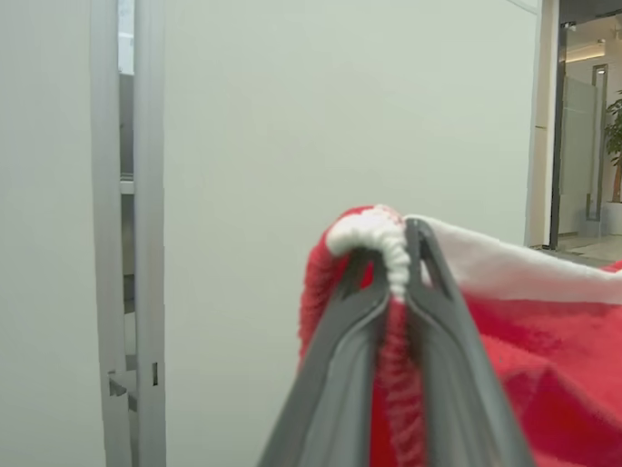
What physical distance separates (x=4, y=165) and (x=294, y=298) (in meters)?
0.453

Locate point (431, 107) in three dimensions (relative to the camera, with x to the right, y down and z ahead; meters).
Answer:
(0.275, -0.288, 0.961)

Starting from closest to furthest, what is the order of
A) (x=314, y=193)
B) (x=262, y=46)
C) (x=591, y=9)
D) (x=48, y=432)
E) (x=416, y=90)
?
(x=48, y=432) < (x=262, y=46) < (x=314, y=193) < (x=416, y=90) < (x=591, y=9)

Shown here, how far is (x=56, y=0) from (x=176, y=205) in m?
0.301

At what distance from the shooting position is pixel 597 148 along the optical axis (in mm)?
3722

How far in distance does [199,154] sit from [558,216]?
4061 millimetres

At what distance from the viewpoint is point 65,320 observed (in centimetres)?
62.5

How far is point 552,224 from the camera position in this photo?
153.03 inches

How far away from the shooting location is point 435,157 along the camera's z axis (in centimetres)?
97.9

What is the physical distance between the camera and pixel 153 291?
2.243 feet

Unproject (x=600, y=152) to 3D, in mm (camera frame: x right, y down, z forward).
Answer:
(2712, -760, 3714)

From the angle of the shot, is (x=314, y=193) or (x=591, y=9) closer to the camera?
(x=314, y=193)

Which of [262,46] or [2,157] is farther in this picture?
[262,46]

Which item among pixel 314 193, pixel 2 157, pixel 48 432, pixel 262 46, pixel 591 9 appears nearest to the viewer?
pixel 2 157

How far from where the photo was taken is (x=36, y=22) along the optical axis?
580 millimetres

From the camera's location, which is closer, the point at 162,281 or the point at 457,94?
the point at 162,281

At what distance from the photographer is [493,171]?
109.9 centimetres

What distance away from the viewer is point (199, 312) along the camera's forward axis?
721mm

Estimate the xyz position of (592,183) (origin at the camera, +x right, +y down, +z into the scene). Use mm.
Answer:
(2685, -477, 3813)

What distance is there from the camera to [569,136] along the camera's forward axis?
3753 mm

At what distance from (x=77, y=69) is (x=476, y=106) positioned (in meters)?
0.838

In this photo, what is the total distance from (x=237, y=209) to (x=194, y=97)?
0.599 ft

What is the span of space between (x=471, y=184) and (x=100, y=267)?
0.813 metres
